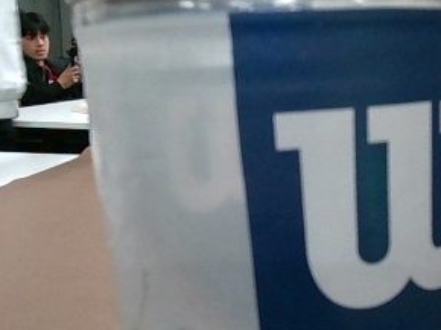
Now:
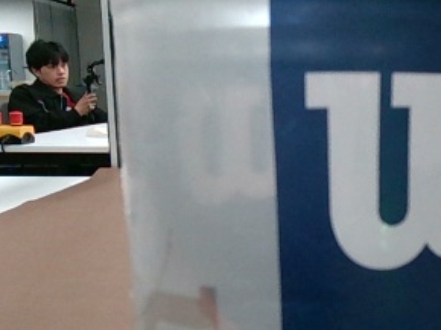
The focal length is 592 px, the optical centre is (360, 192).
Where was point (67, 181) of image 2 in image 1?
[55, 159]
